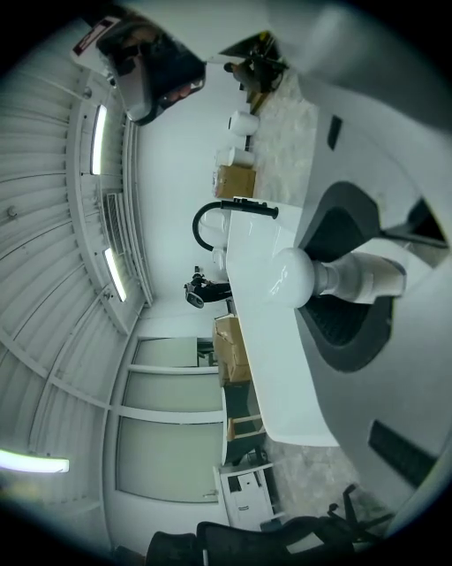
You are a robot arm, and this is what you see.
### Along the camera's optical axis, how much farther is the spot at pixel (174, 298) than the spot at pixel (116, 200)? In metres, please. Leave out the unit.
2.21

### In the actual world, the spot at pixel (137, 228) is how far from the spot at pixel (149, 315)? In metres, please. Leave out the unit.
2.35

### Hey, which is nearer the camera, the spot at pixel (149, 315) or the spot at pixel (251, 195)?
spot at pixel (251, 195)

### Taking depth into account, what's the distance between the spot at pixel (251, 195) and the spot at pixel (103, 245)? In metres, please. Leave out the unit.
2.99

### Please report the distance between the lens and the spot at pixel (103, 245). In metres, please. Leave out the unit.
2.03

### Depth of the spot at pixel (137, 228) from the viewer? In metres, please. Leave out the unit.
2.78

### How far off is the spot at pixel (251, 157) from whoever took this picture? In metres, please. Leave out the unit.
1.87

